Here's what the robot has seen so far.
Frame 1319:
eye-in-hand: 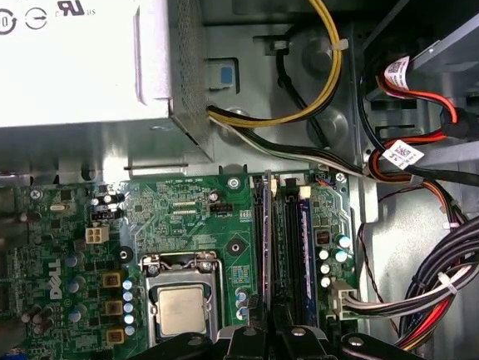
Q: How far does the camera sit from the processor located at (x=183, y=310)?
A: roughly 21.5 cm
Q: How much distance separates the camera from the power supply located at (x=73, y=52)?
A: roughly 8.3 cm
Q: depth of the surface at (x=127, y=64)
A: roughly 8.3 cm
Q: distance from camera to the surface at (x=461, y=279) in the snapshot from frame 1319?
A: roughly 16.5 cm
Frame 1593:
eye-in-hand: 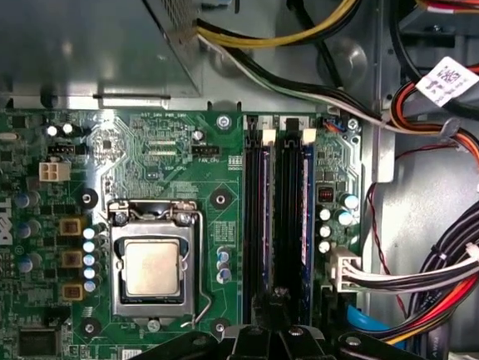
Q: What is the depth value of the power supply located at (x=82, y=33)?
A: roughly 9.5 cm
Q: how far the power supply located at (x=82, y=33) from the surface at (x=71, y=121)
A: roughly 10.1 cm
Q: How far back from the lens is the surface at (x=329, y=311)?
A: roughly 17.1 cm
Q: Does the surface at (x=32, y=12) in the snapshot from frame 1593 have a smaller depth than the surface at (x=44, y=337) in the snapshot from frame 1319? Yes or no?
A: yes
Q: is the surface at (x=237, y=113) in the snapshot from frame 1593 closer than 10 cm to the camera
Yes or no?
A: no
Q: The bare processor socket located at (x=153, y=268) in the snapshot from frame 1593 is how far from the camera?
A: roughly 18.3 cm
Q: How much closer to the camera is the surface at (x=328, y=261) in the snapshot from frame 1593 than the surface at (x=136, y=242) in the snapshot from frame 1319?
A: 4.3 cm
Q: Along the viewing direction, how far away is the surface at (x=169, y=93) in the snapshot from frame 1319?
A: roughly 8.3 cm
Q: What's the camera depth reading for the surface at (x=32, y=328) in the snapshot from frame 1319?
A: roughly 21.9 cm
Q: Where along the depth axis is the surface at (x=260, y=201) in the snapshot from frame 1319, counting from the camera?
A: roughly 21.4 cm
